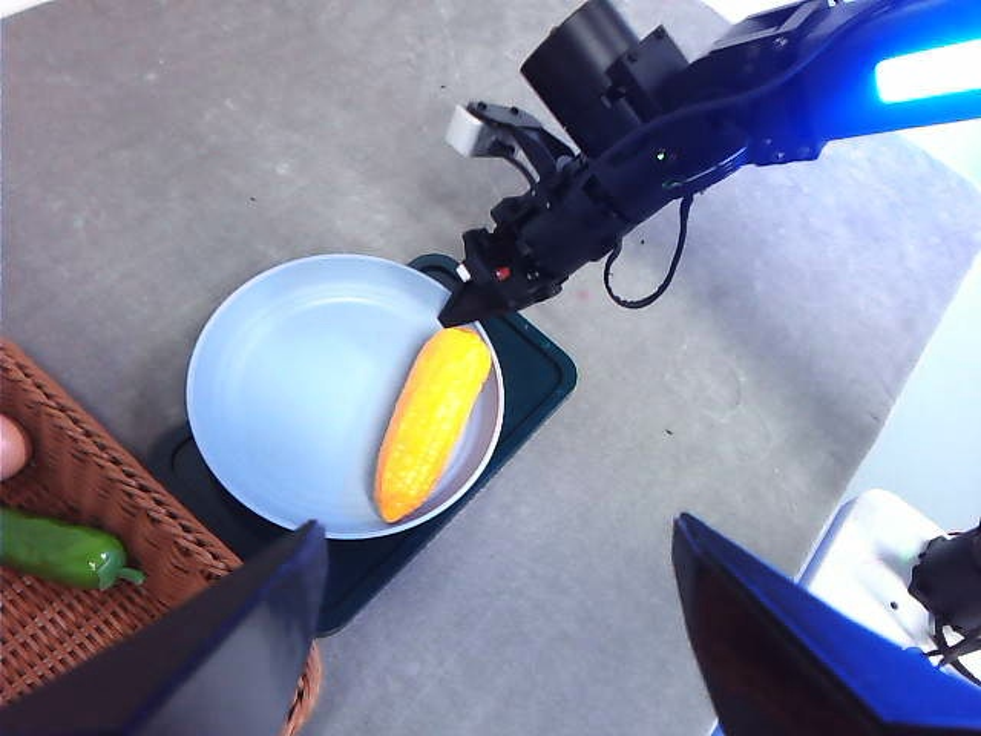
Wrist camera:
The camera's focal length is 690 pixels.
<question>If a tool must reach the green pepper located at (54, 549) from the side not facing the corn, is that left or right, from the camera's view?</question>
<answer>left</answer>
<question>Would choosing the corn be an error if the request was for whichever of the corn and the green pepper located at (54, 549) is further right in the image?</question>
<answer>no</answer>
